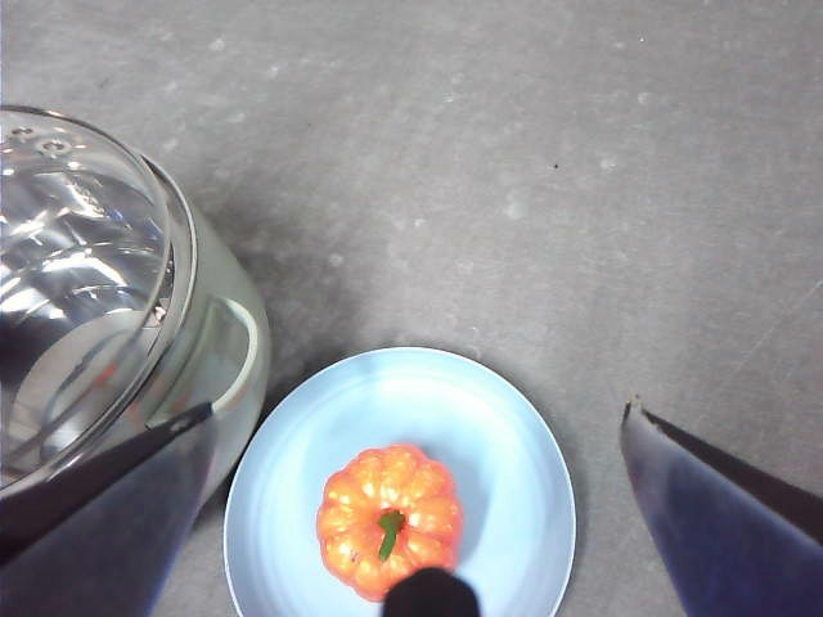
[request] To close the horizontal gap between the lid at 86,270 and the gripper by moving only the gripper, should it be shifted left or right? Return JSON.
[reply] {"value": "left"}
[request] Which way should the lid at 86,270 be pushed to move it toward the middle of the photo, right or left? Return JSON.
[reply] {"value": "right"}
